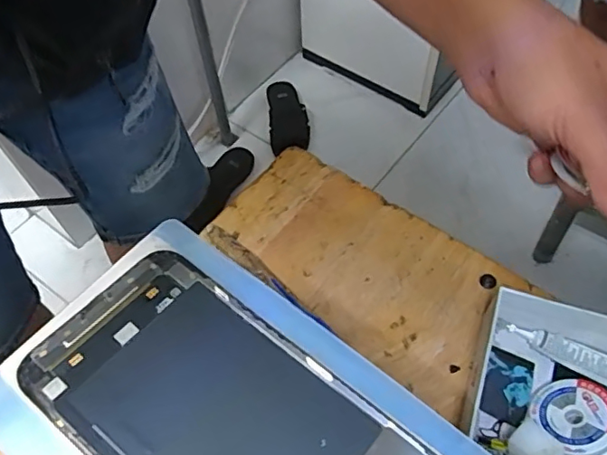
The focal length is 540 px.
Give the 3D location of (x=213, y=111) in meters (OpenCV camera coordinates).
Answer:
(-0.214, -0.276, 1.332)

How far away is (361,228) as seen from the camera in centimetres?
39.4

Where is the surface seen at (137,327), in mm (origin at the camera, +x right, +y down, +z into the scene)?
(-64, 39, 209)

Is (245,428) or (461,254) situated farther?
(461,254)

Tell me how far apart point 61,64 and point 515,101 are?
251mm

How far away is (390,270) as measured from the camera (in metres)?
0.373

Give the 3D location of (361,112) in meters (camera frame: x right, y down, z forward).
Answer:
(0.156, -0.305, 1.468)

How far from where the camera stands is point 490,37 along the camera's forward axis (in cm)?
28.2

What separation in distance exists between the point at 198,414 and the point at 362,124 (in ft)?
4.356

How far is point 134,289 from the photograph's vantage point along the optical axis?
0.715ft

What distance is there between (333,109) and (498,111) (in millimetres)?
1212

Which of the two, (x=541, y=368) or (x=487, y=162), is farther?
(x=487, y=162)

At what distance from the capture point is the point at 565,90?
26.1 centimetres

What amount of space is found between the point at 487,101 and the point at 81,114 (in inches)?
16.85

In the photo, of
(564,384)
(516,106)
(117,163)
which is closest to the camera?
(516,106)

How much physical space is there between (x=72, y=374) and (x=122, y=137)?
0.453 metres

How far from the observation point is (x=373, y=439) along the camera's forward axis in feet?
0.601

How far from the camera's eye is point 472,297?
36.0 centimetres

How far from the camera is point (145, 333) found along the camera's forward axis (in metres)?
0.209

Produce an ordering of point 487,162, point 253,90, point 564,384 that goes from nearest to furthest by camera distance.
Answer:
point 564,384
point 487,162
point 253,90

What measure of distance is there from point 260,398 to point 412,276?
0.653ft

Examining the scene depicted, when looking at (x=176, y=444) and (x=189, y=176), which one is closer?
(x=176, y=444)

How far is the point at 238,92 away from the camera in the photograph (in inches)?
58.18
